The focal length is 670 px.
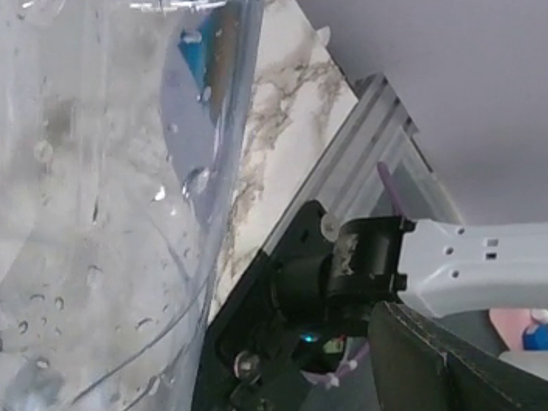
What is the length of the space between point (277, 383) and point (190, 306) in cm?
48.7

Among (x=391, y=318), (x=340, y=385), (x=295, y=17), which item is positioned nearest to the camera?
(x=391, y=318)

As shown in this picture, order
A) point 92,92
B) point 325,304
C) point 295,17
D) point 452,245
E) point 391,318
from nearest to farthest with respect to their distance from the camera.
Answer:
1. point 92,92
2. point 391,318
3. point 452,245
4. point 325,304
5. point 295,17

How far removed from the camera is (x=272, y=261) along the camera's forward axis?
628 millimetres

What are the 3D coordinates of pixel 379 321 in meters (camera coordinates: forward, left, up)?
(0.147, -0.022, -0.025)

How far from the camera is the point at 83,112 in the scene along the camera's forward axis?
0.11 metres

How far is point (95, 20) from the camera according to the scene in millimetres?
100

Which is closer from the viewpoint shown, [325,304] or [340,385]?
[325,304]

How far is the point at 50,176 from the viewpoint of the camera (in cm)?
11.4

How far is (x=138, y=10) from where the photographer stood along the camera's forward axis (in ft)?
0.33

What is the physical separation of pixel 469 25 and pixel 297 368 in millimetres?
393

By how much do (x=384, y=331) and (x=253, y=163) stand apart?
0.50m

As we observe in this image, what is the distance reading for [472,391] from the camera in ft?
0.32

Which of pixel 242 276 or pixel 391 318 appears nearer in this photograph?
pixel 391 318

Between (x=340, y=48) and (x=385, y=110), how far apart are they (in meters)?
0.09

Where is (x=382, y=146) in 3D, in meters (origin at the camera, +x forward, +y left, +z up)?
(0.795, -0.123, 0.067)

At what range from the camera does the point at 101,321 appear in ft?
0.42

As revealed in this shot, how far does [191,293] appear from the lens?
0.14 m

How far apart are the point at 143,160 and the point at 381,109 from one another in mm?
715

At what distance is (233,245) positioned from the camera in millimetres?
601

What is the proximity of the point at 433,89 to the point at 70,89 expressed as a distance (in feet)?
2.40

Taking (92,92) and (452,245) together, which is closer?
(92,92)

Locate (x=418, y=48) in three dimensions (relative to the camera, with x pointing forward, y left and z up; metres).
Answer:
(0.768, -0.157, 0.172)
